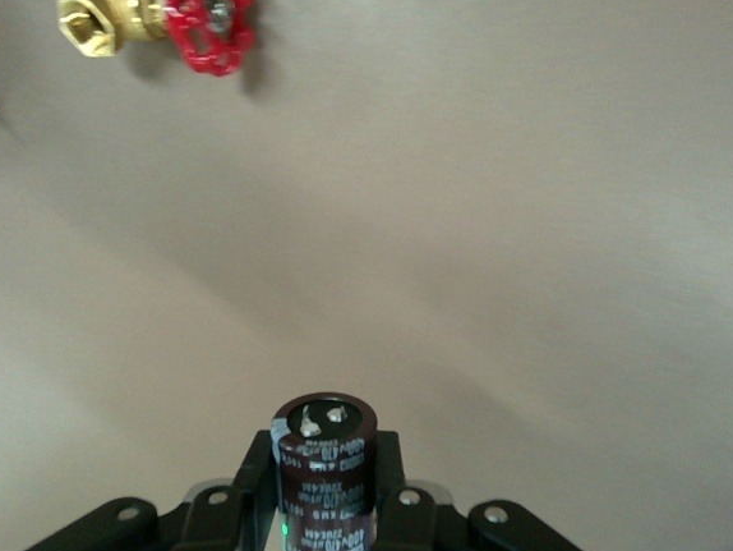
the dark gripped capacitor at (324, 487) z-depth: 0.137 m.
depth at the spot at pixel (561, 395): 0.251 m.
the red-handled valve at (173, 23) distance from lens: 0.188 m.
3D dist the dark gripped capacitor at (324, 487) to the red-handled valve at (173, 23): 0.175 m.
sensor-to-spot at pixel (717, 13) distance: 0.196 m.
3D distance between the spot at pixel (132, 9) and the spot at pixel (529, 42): 0.167 m.
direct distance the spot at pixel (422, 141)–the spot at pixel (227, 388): 0.176 m.
